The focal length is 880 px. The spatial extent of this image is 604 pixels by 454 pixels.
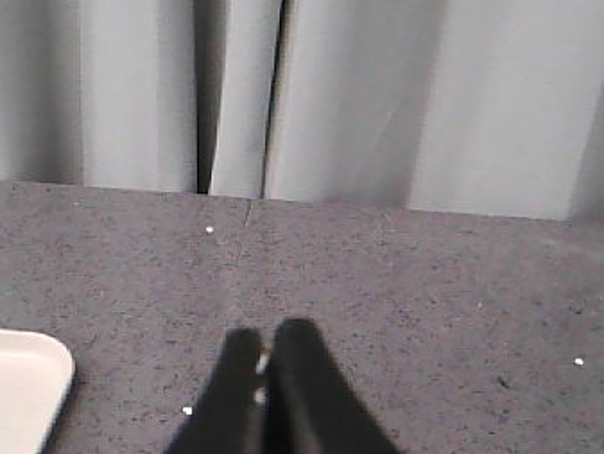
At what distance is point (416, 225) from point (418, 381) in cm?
17.4

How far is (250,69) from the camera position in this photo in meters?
0.639

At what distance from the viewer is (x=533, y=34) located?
0.634 m

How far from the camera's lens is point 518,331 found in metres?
0.570

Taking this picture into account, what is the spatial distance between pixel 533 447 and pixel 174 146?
0.342m

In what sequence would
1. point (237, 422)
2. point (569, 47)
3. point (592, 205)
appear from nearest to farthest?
point (237, 422), point (569, 47), point (592, 205)

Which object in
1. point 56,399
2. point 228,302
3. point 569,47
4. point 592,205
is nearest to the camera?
point 56,399

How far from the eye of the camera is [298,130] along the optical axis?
664 millimetres

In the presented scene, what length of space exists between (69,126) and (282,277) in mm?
236

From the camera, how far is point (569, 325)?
578mm

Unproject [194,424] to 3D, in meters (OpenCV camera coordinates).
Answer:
(-0.011, 0.019, 0.088)

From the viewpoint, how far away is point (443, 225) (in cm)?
67.5

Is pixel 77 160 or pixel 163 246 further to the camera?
pixel 77 160

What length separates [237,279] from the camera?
59.9 cm

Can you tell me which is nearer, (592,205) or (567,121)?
(567,121)

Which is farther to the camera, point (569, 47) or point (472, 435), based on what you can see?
point (569, 47)

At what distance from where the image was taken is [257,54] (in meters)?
0.633

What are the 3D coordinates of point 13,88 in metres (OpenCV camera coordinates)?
(-0.223, -0.107, 0.670)

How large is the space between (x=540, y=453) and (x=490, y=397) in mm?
44

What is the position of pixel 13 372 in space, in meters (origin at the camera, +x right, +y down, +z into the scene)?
(-0.163, 0.082, 0.503)

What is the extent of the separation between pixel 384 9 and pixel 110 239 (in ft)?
0.850

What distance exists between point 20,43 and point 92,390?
293mm

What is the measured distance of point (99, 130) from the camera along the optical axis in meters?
0.692
